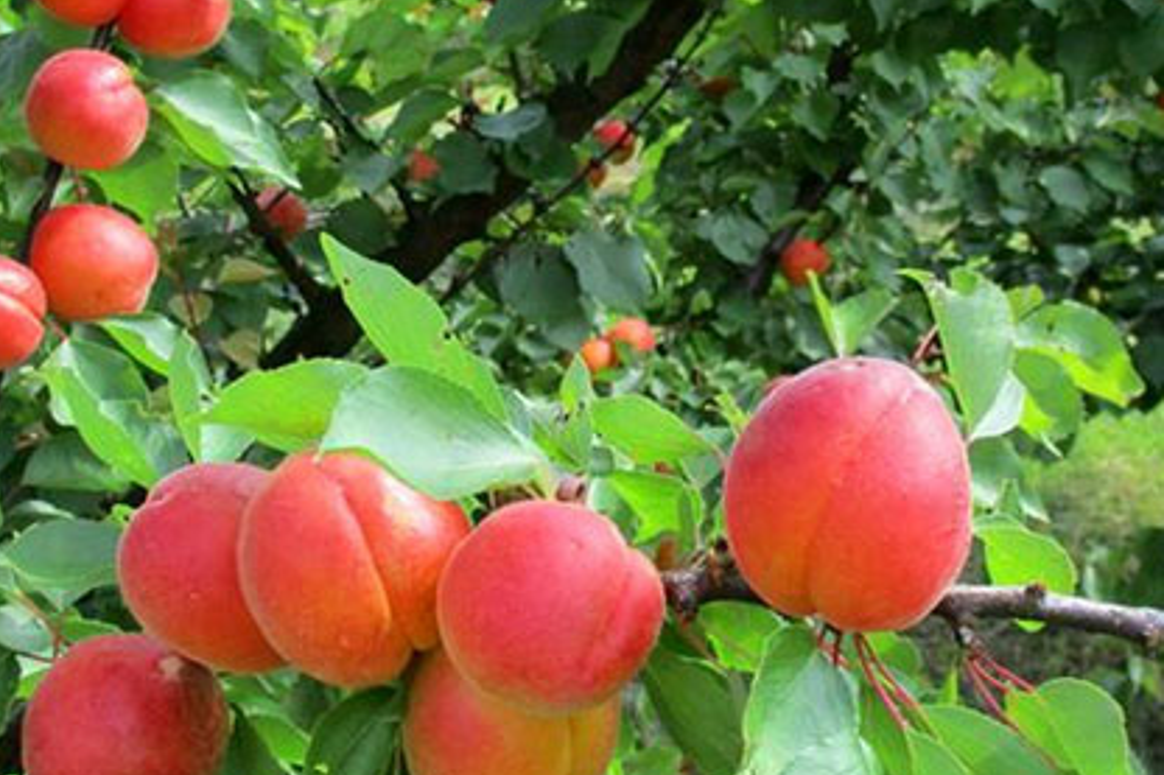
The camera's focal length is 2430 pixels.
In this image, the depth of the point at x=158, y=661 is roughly 55.2cm.
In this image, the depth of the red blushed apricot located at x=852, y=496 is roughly 48.9cm.
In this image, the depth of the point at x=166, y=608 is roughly 53.1cm.
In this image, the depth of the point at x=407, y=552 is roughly 50.8cm.
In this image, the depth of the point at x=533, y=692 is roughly 48.4cm.
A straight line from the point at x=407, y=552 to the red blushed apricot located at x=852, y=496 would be 9.3cm long.
